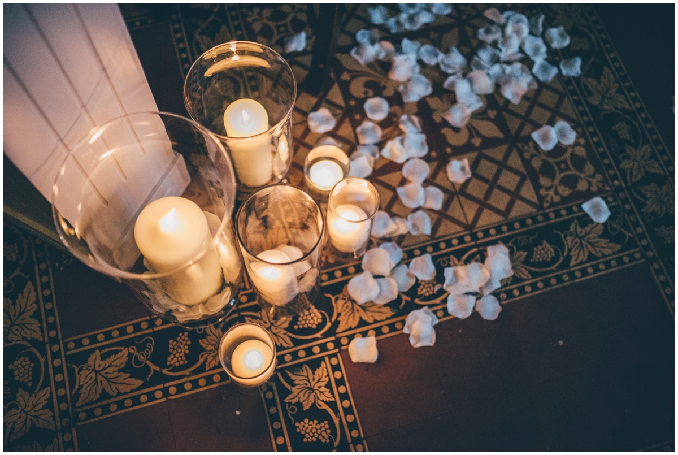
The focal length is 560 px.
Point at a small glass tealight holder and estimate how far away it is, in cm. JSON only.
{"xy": [281, 247], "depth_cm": 67.8}
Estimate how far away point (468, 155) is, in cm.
79.5
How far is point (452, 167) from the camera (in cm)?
78.1
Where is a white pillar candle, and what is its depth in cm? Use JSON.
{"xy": [179, 246], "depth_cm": 54.4}
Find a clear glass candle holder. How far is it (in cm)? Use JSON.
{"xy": [153, 214], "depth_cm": 55.2}
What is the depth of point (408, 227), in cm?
74.9
